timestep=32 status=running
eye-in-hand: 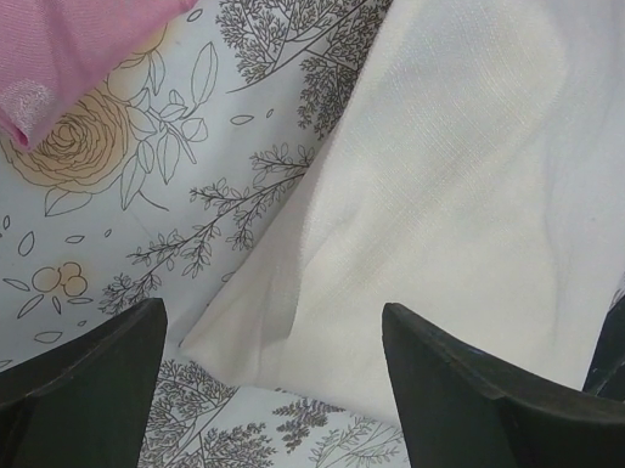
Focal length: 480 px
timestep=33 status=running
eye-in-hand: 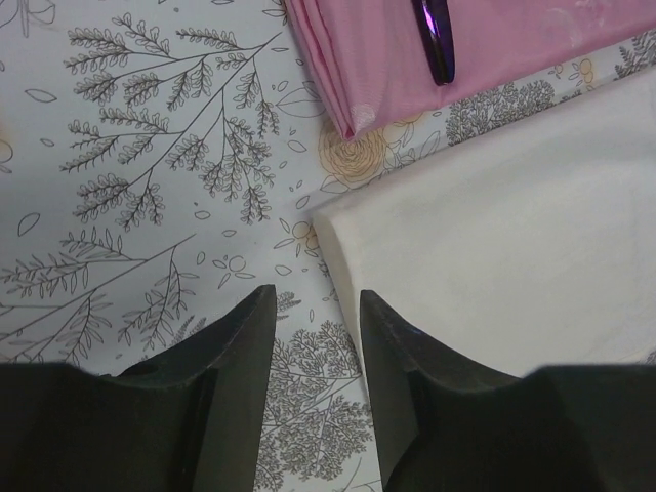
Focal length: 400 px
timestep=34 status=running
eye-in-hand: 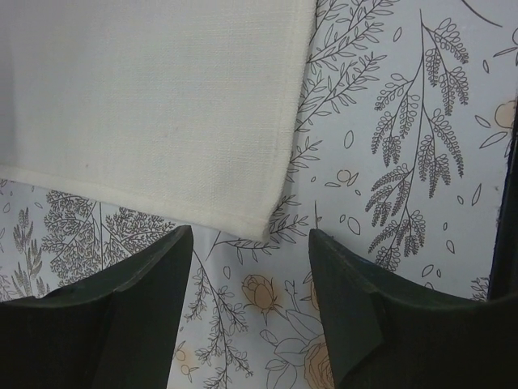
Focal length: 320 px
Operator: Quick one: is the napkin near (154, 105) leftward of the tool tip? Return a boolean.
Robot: True
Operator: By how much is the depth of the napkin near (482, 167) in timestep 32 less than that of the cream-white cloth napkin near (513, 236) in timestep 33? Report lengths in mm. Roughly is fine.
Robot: 73 mm.
